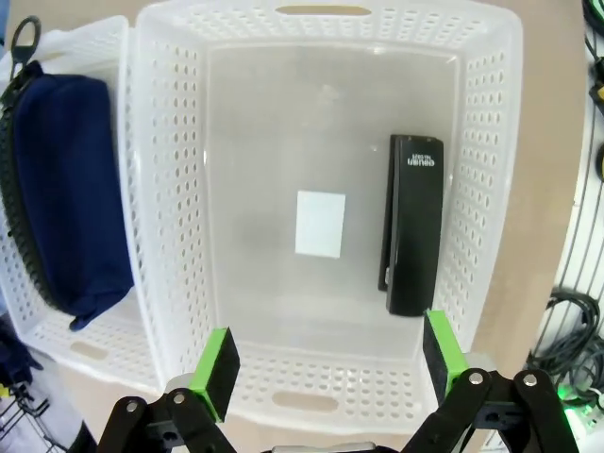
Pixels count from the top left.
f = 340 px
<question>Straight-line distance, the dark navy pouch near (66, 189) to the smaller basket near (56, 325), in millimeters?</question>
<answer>approximately 190 mm</answer>
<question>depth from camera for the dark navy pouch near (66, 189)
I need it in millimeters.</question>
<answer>approximately 219 mm</answer>
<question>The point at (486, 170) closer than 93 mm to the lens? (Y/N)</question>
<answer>N</answer>
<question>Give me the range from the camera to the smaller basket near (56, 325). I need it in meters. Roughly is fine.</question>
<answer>approximately 0.31 m</answer>
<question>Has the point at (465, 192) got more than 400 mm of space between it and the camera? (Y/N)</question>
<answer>N</answer>
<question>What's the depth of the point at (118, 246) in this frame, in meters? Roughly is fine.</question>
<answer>approximately 0.27 m</answer>
